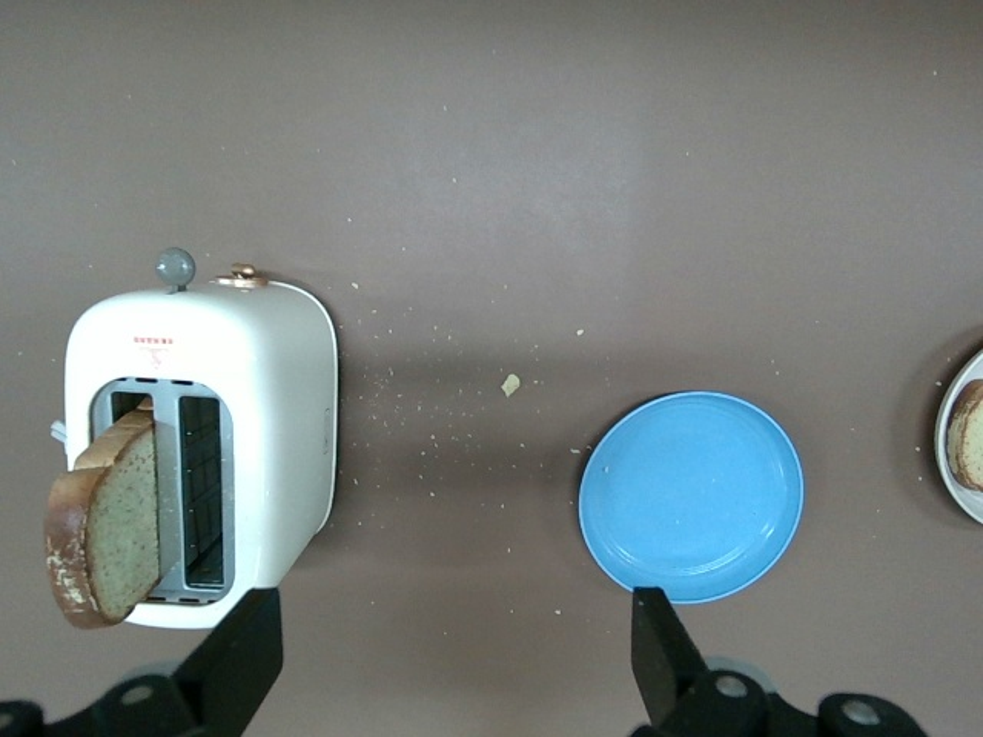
**Question:** To put the white toaster dead centre, is aiming the camera a bit more to the left the correct fix?
**Answer:** yes

**Question:** If this photo were flipped vertically, would the white toaster appear on the right or left side of the gripper?
**Answer:** left

**Question:** With 12 o'clock as straight ahead, which is closer to the direction of the plate near (691, 487) for a viewer at the camera looking where it looks: 9 o'clock or 3 o'clock?
**Answer:** 3 o'clock

**Question:** Suppose the plate near (691, 487) moved straight down the image without any sideways drift. Would it end up in the right half of the frame?
**Answer:** yes

